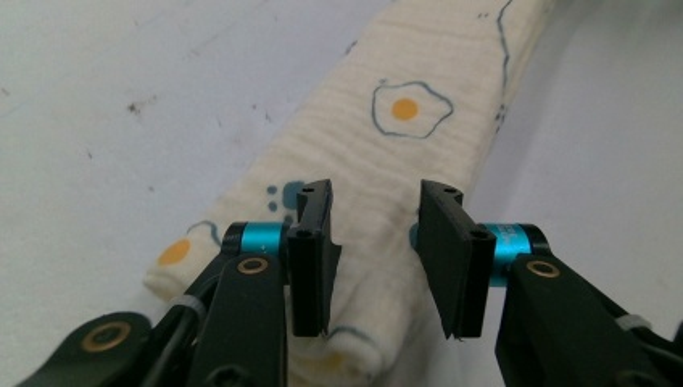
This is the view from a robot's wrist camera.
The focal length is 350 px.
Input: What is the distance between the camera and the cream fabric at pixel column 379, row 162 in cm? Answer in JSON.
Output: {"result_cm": 12.6}
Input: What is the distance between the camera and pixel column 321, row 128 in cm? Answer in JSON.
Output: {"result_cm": 13.7}
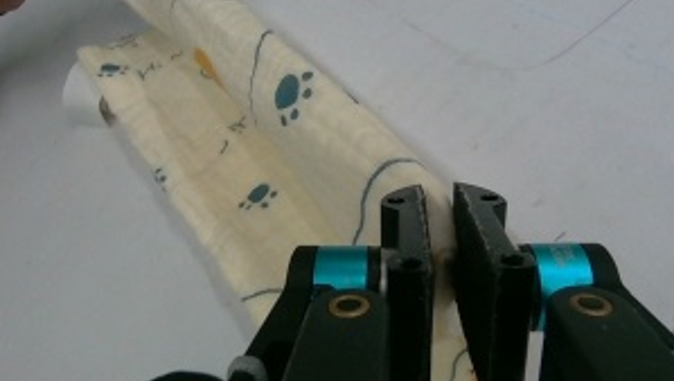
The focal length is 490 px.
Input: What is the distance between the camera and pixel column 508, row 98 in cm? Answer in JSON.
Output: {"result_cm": 19.1}
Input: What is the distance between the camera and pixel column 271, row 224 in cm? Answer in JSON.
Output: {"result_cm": 19.9}
